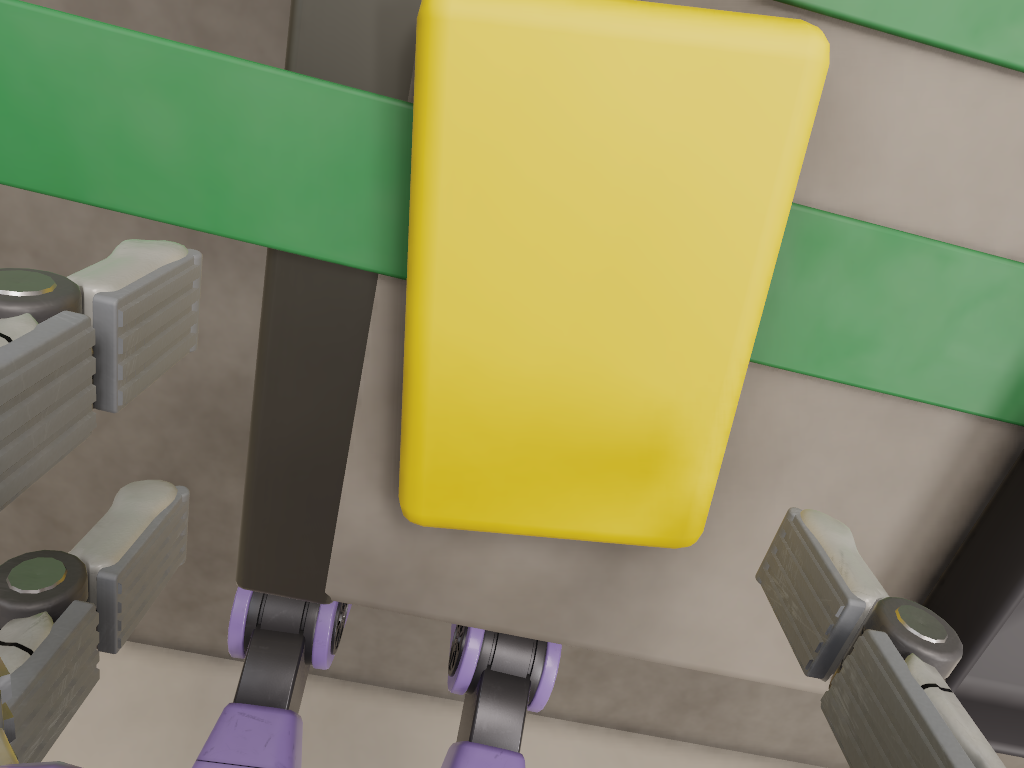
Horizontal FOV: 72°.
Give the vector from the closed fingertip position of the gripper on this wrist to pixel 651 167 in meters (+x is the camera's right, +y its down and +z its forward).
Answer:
(0.035, -0.070, 0.003)

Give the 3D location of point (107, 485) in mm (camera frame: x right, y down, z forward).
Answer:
(-667, 167, 1153)

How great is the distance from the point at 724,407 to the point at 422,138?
0.100m

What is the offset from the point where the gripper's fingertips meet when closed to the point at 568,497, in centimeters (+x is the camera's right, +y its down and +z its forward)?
(2.0, 1.0, 4.1)

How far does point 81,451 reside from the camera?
1.125m

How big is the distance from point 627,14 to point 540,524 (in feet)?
0.422

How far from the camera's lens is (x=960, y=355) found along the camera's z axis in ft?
0.637

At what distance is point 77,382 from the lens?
0.097m

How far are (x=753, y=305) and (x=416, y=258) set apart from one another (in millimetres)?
82

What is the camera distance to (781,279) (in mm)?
185

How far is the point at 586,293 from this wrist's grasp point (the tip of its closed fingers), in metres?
0.051

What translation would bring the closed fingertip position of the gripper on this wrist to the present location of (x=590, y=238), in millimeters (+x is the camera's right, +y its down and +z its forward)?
(22, -55, 10)

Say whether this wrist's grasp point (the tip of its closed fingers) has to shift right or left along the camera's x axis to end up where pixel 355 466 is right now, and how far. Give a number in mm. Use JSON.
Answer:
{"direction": "left", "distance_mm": 44}

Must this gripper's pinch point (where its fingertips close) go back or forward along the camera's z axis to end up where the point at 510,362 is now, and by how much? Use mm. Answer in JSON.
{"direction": "forward", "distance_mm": 23}

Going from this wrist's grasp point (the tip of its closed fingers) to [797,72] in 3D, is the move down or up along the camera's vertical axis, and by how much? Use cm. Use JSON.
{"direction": "up", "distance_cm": 8.7}

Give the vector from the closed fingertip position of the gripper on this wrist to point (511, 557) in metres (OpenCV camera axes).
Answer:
(0.004, 0.036, 0.077)

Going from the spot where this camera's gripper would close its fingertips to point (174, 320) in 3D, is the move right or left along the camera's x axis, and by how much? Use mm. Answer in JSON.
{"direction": "left", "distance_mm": 57}

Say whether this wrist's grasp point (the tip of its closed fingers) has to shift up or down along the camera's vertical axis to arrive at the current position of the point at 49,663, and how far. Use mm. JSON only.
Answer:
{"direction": "down", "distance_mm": 22}

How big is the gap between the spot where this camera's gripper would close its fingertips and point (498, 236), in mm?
57

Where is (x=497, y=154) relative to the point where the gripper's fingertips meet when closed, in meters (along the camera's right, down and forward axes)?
(0.001, -0.072, 0.002)
